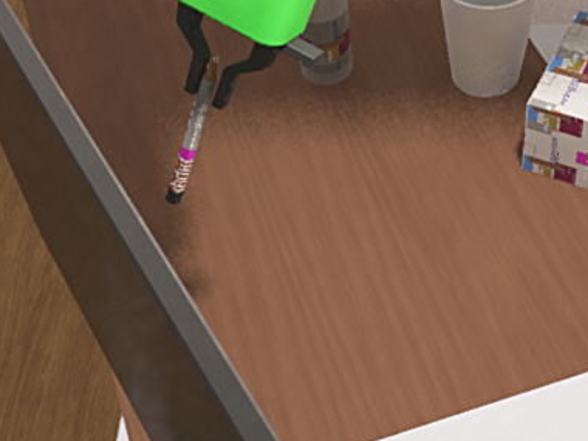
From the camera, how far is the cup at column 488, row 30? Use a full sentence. Looking through the camera, the cup at column 488, row 30 is about 93.8 cm away.
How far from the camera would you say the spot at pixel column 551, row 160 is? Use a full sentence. From the look of it, the spot at pixel column 551, row 160 is 93.3 cm from the camera.
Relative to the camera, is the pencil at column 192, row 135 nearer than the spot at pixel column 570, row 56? Yes.
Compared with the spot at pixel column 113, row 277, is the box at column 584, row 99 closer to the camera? No.
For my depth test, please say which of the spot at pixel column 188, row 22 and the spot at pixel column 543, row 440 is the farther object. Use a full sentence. Between the spot at pixel column 188, row 22 and the spot at pixel column 543, row 440, the more distant from the lens is the spot at pixel column 543, row 440.
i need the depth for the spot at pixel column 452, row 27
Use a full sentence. From the lens, the spot at pixel column 452, row 27 is about 95.9 cm away.
